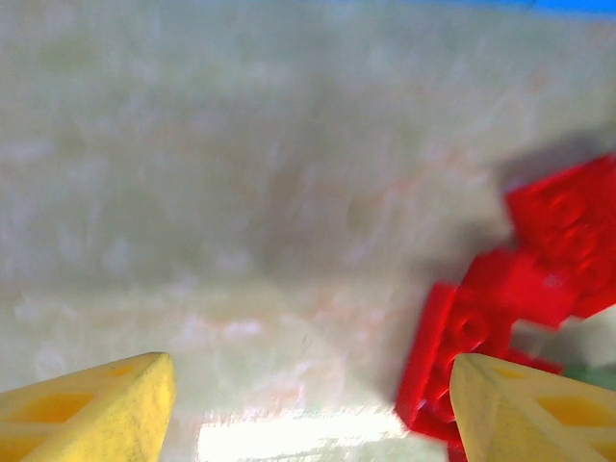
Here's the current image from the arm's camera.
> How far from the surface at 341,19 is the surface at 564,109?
12.4 cm
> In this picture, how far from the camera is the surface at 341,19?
18.1 cm
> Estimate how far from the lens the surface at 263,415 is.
17.0 cm
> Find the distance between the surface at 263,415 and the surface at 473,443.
11.0 cm
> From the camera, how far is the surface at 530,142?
19.1 cm
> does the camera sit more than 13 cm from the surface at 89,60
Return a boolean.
True
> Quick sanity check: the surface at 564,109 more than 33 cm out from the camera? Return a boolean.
False
